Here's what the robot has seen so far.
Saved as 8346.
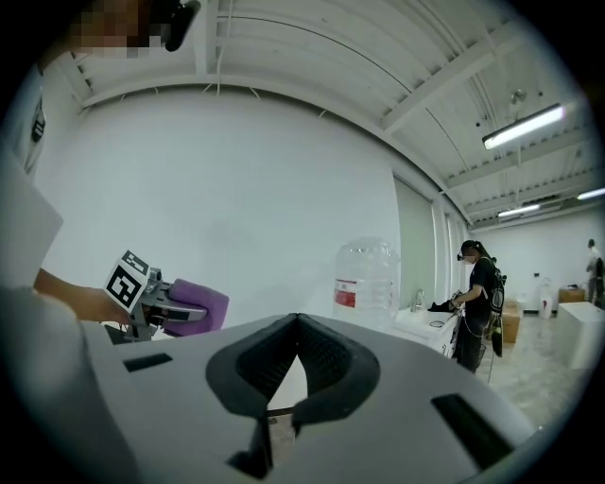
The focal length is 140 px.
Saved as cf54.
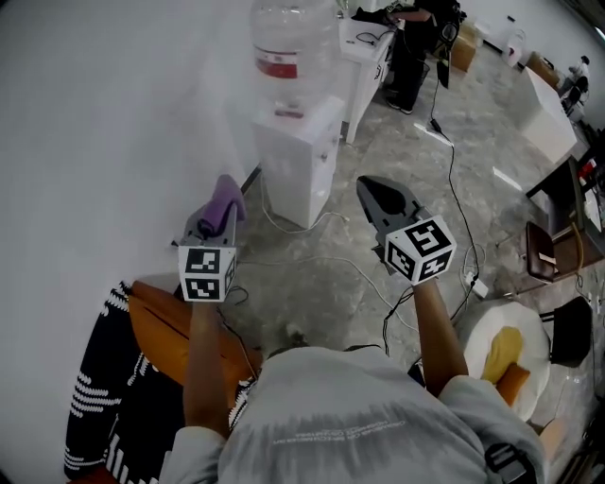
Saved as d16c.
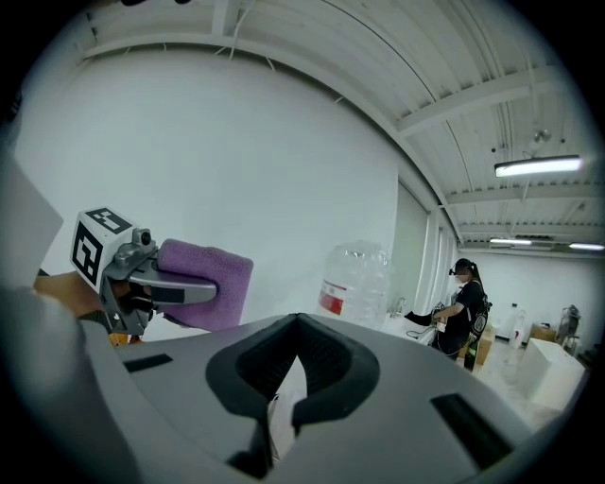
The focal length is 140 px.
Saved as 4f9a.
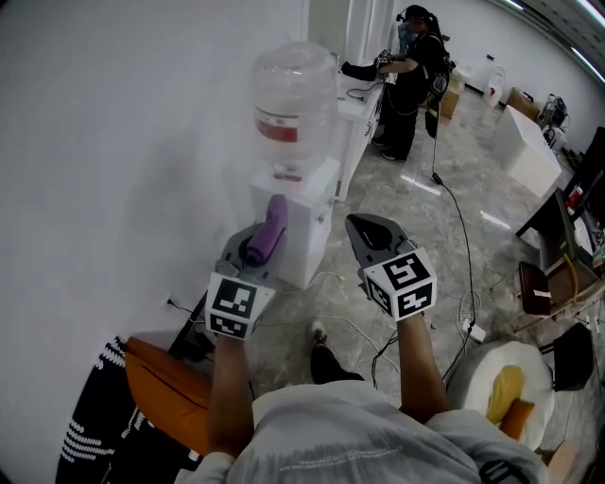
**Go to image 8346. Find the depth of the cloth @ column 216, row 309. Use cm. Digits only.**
25.6

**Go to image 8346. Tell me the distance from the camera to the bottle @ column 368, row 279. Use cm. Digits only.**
48.6

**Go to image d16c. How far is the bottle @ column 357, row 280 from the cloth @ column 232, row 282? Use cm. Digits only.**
40.7

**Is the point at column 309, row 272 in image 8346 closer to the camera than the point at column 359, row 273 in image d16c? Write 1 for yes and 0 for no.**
0

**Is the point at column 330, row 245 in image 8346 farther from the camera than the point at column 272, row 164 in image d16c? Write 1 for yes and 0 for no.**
1

